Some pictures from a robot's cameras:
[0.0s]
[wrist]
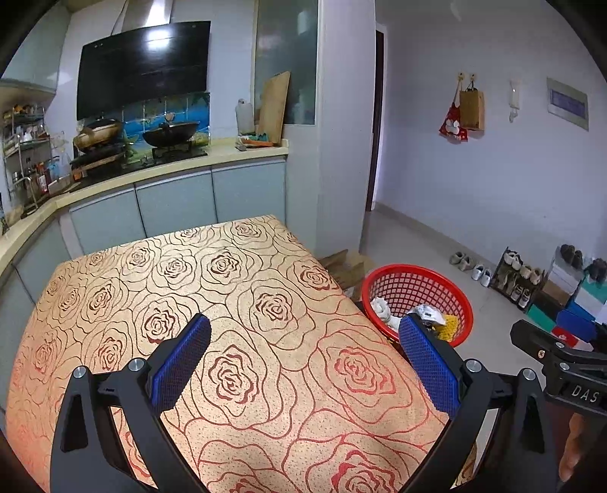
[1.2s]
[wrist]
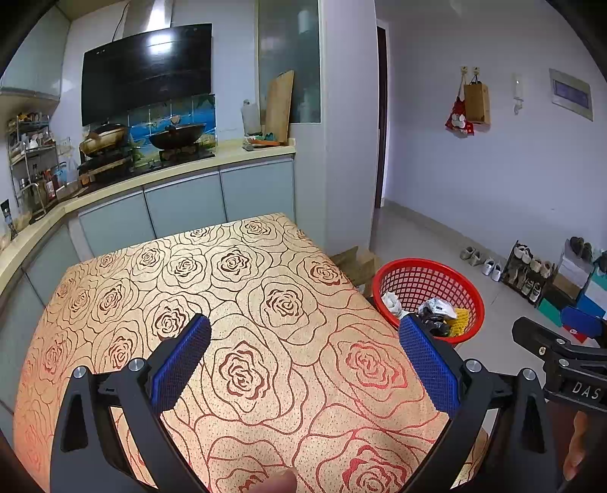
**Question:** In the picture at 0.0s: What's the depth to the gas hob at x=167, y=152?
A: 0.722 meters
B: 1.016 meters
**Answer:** B

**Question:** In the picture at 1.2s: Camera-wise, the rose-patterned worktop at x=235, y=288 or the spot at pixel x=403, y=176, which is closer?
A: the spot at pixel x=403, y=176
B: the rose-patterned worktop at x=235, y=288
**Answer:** B

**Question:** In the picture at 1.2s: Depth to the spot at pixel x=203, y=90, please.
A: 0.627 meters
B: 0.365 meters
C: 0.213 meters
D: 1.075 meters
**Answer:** D

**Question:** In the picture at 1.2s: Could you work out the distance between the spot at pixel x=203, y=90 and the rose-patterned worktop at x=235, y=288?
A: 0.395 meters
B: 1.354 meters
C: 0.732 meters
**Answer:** B

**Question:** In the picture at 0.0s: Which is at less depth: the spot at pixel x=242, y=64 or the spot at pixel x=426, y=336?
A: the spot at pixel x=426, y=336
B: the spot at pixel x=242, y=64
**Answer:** A

